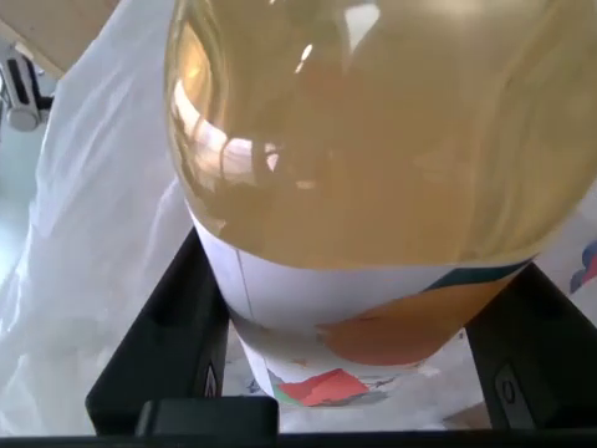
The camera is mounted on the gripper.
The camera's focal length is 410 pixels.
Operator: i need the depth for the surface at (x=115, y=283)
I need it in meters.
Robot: 0.194 meters
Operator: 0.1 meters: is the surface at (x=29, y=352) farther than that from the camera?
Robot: yes
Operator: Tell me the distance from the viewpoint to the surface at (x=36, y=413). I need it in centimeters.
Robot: 21.1 centimeters
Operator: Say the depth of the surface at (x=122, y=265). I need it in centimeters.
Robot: 18.9 centimeters
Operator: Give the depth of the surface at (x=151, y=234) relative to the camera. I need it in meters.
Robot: 0.185 meters
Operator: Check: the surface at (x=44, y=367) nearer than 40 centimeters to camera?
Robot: yes
